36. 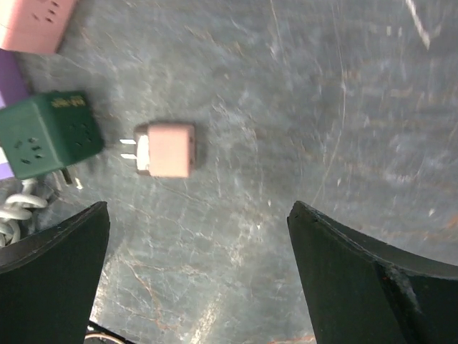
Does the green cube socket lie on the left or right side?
left
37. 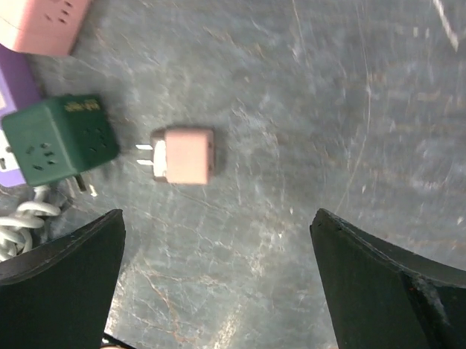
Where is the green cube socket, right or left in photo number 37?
left
